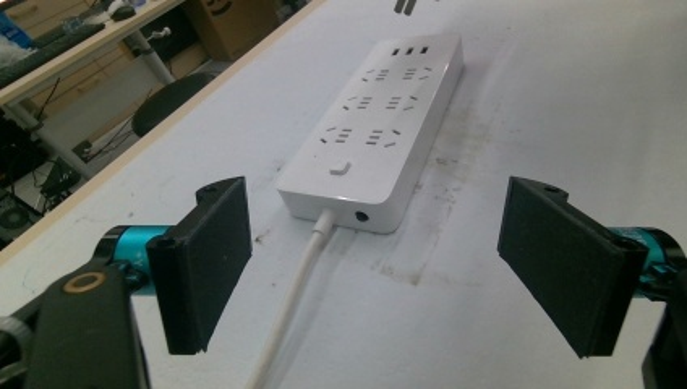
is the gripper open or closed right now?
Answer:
it's open, with a wide gap between the two jaws.
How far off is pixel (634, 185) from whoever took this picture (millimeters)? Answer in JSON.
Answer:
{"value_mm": 198}
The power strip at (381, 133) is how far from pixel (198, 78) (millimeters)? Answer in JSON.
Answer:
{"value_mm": 1195}
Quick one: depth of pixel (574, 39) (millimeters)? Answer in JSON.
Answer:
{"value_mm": 322}
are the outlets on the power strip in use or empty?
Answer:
they're all empty, with nothing plugged in.
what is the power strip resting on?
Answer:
on a white tabletop
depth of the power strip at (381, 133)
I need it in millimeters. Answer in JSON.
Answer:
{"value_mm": 252}
